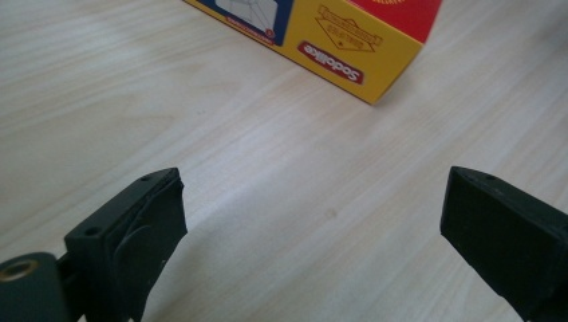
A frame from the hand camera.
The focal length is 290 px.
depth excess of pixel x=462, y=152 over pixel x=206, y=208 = 45 millimetres
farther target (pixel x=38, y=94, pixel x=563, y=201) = pixel x=563, y=201
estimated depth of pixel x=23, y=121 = 129 millimetres
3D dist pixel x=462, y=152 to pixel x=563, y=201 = 70 millimetres
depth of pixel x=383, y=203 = 151 millimetres
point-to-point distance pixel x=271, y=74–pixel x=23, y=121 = 121 millimetres
